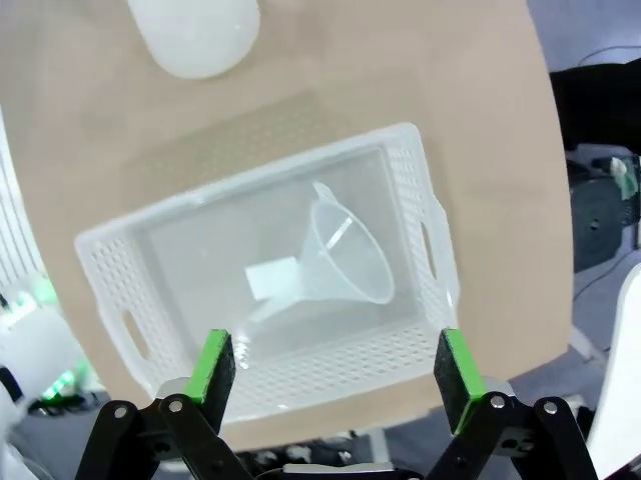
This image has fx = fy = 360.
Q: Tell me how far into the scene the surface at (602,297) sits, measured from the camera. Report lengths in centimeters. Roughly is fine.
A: 135
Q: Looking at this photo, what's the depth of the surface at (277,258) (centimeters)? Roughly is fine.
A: 35
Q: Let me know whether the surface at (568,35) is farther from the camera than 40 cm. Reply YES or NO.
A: YES
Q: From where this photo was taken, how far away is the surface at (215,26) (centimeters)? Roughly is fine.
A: 23
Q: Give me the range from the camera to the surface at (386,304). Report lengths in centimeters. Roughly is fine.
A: 36
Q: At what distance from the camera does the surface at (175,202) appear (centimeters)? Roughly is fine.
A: 25
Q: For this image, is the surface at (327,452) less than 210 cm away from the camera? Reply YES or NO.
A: YES
